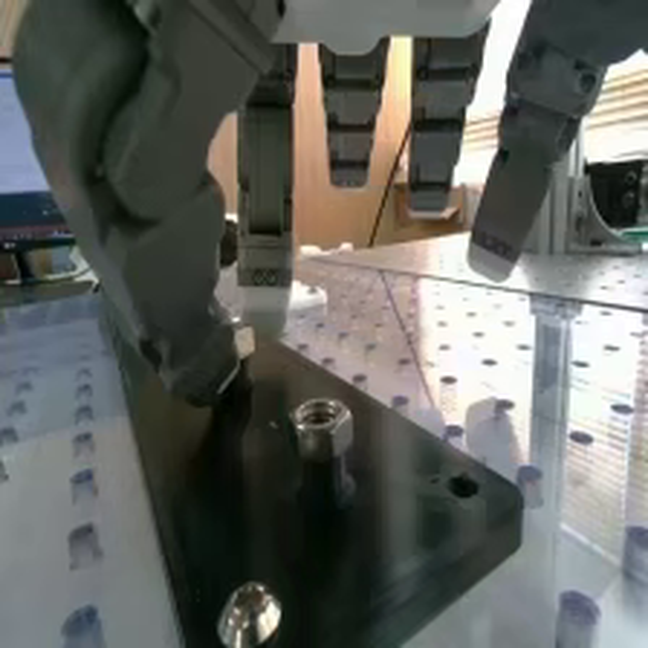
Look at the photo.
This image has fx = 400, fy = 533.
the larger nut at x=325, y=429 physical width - 1.2 cm
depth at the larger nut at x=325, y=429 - 8.2 cm
